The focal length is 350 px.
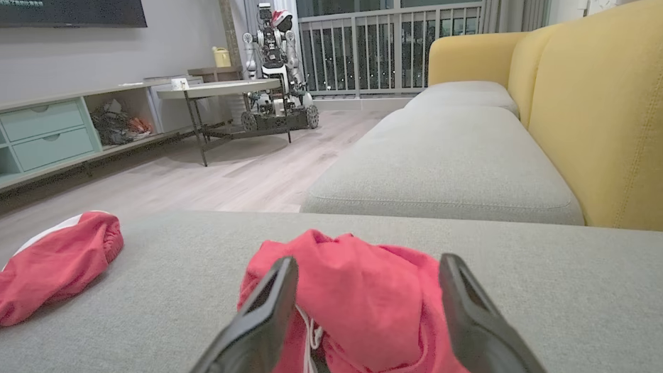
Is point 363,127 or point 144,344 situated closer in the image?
point 144,344

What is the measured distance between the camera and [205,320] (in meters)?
0.322

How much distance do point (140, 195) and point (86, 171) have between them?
85.8cm

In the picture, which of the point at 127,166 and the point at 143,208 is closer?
the point at 143,208

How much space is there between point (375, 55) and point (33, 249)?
4093mm

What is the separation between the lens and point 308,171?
6.858ft

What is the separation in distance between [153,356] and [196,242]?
20.9 centimetres

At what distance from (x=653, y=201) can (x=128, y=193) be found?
220.3 centimetres

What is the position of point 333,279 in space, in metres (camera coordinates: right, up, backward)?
(0.001, -0.051, -0.190)

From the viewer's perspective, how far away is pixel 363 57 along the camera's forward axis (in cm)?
417.2

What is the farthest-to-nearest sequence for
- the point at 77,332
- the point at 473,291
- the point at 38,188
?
the point at 38,188
the point at 77,332
the point at 473,291

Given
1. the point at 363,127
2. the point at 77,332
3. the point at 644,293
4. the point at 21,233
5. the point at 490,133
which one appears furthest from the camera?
the point at 363,127

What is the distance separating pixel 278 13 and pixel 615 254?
369.4 cm

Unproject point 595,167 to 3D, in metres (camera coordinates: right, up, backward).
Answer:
(0.488, 0.038, -0.612)

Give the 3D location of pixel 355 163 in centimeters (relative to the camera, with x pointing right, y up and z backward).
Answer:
(5.8, 5.3, -83.7)

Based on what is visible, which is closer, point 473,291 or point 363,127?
point 473,291

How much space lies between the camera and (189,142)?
3078mm

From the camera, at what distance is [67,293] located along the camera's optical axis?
0.385 m

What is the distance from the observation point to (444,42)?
9.244ft

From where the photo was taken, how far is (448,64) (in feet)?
9.147

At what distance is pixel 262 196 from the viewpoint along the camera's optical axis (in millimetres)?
1752

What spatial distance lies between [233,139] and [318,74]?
74.08 inches

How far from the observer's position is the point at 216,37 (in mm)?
3684
